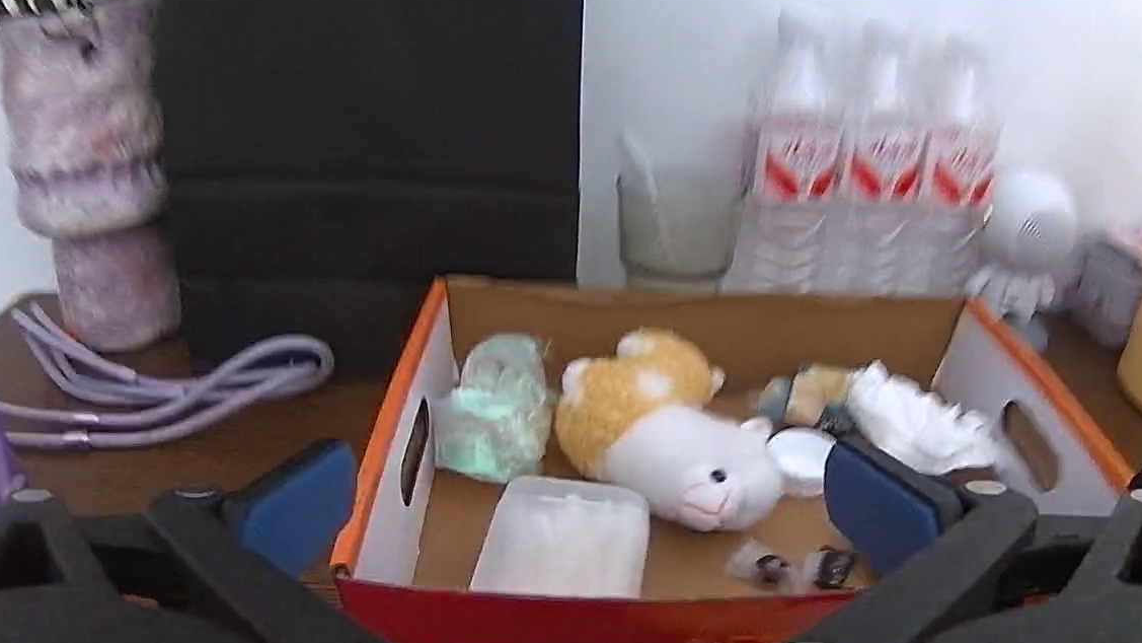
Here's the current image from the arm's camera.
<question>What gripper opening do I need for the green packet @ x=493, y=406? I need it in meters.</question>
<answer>0.051</answer>
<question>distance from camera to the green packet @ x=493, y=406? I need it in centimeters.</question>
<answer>34.7</answer>
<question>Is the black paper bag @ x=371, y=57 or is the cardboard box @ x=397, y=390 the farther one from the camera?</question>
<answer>black paper bag</answer>
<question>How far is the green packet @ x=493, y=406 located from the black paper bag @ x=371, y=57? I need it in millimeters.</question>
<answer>195</answer>
